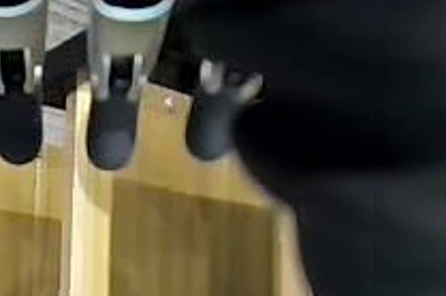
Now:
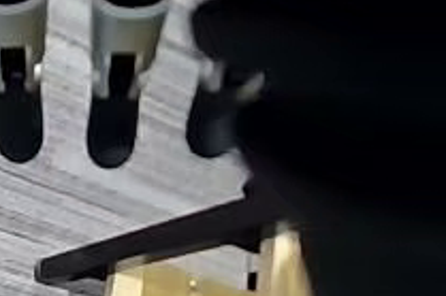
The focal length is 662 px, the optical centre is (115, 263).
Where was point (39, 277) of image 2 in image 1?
out of view
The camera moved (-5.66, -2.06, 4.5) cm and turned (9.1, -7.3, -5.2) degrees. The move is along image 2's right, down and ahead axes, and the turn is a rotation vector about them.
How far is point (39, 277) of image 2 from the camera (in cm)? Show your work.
In image 1: out of view, so can't triangulate
Depth ≈ 66.7 cm
